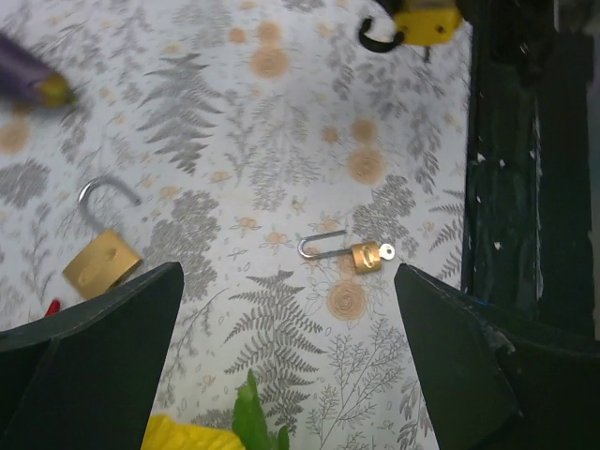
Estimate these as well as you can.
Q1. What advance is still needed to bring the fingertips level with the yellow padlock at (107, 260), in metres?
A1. About 0.132 m.

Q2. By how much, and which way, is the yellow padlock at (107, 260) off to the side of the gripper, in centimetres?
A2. Roughly 19.0 cm to the left for the yellow padlock at (107, 260).

